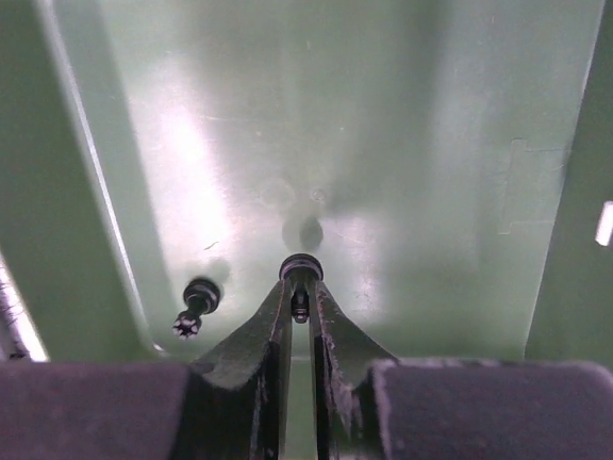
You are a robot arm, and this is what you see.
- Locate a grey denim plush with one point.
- No grey denim plush in view, so I can't say.
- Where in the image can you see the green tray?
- (406, 138)
